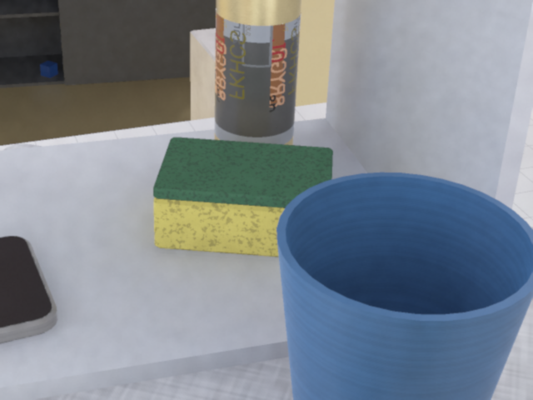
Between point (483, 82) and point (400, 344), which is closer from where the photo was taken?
point (400, 344)

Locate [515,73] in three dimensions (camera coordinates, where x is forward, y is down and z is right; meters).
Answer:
(0.380, -0.050, 0.100)

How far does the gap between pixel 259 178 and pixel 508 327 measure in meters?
0.19

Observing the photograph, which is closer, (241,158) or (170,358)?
(170,358)

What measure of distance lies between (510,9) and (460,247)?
0.326ft

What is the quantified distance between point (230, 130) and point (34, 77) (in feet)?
6.48

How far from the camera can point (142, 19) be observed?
7.706 ft

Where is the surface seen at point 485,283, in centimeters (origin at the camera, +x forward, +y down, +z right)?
(34.8, 3.1, 8.0)

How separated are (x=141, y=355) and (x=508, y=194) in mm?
171

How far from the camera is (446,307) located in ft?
1.20

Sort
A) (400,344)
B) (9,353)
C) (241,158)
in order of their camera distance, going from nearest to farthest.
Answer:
1. (400,344)
2. (9,353)
3. (241,158)

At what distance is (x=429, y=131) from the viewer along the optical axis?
18.19 inches

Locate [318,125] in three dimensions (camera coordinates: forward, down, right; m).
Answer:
(0.596, -0.047, 0.033)

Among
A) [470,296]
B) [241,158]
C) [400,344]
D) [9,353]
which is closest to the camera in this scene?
[400,344]

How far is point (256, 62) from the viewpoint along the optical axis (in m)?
0.51

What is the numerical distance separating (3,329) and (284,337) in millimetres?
120

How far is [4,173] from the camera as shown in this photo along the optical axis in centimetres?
53.0

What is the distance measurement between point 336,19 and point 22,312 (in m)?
0.27

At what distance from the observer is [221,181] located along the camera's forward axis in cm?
46.2

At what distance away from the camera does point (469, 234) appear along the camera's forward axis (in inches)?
13.80

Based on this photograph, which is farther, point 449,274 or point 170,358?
point 170,358

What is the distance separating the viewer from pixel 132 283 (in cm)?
44.7

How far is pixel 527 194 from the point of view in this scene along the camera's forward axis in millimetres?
553
